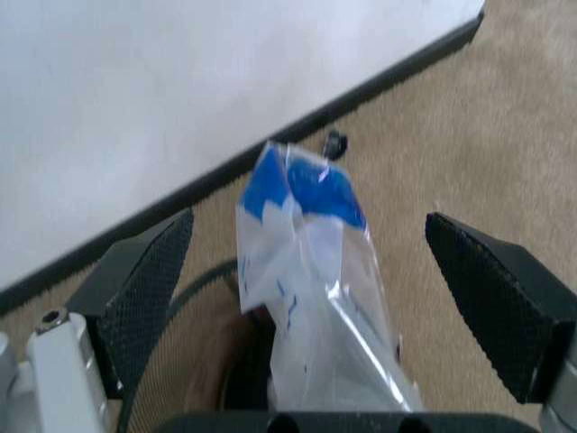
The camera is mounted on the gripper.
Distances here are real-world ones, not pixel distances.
How long would a straight line from point (27,64) to point (346,100) be? -> approximately 490 millimeters
Given point (27,64) and point (447,167), return the one farther from the camera. -> point (447,167)
How far is point (533,150) from me, looking through this camera? -> approximately 577 millimeters
Please report the distance between the lens and point (28,201). -> approximately 396 millimeters
What's the depth to point (455,376)? -> approximately 469 millimeters
From the viewpoint of this shot, is point (346,100) under 1300 millimeters away? Reply YES or NO. -> YES
Could you check if point (453,396) is closer to the camera than 300 millimeters? Reply YES or NO. -> NO
what is distance between point (447,167) and point (28,201) -> approximately 699 millimeters
